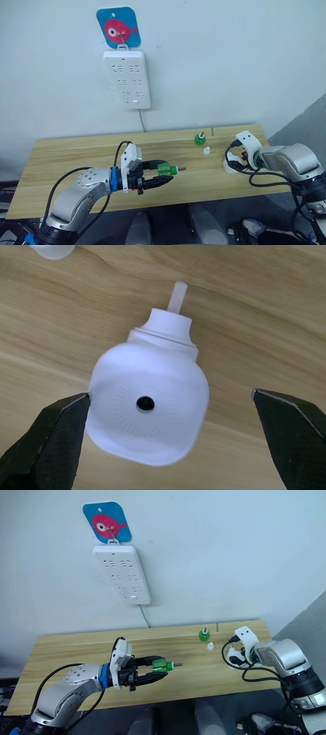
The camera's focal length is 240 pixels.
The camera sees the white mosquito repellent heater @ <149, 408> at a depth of 4.0 in.
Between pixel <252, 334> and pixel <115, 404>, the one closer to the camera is pixel <115, 404>.
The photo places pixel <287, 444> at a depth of 3.0 in.
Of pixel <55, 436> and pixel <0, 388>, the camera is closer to pixel <55, 436>.
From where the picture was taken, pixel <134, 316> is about 5.2 in away.
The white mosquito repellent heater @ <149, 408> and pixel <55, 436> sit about 1.7 in from each other.
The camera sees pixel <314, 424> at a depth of 2.6 in.
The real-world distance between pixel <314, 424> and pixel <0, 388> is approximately 6.2 in.
